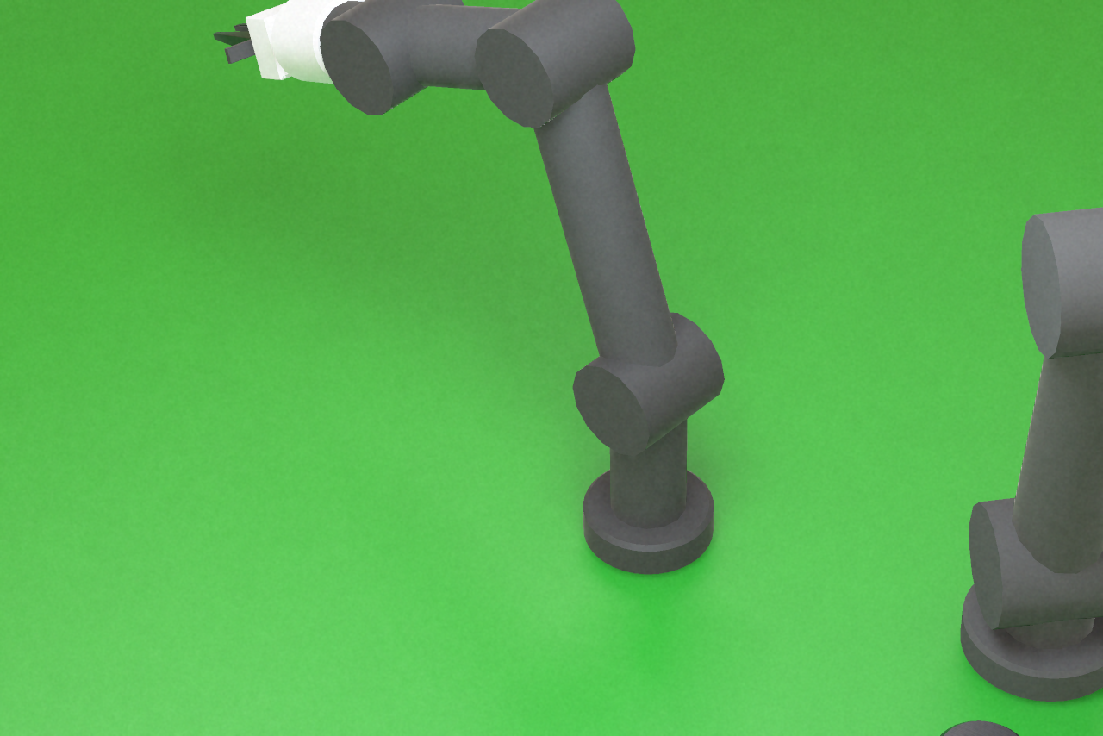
[INFO] the point at (x=182, y=360) depth (metres): 2.75
[INFO] camera-nearest of the point at (x=936, y=59) and the point at (x=654, y=454): point at (x=654, y=454)
[INFO] closer to camera (the point at (x=41, y=295) vs the point at (x=1004, y=609)): point at (x=1004, y=609)
[INFO] the point at (x=1009, y=438) distance from viewpoint (metres): 2.64
[INFO] the point at (x=606, y=115) range from camera (metres): 2.32
[INFO] distance from the point at (x=606, y=115) to the point at (x=654, y=454) (metres): 0.31
